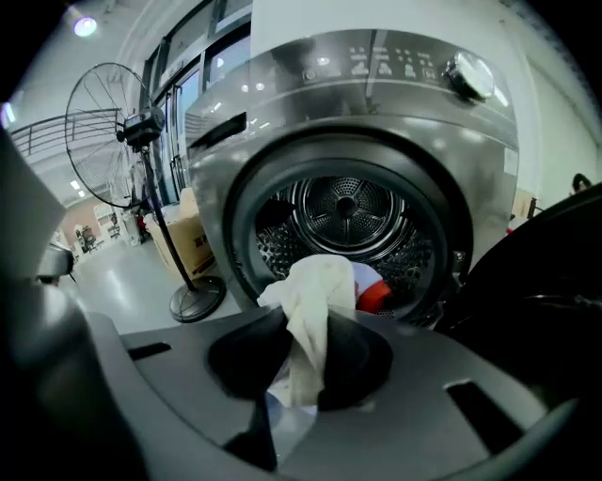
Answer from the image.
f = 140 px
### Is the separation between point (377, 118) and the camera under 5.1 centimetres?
no

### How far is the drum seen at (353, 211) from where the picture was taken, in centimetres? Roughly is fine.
roughly 63 centimetres

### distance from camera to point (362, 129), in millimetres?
roughly 119 millimetres

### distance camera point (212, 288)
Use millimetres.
roughly 821 millimetres

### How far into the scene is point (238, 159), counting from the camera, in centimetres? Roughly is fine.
roughly 18 centimetres

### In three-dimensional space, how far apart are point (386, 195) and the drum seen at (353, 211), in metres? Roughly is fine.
roughly 0.16 metres

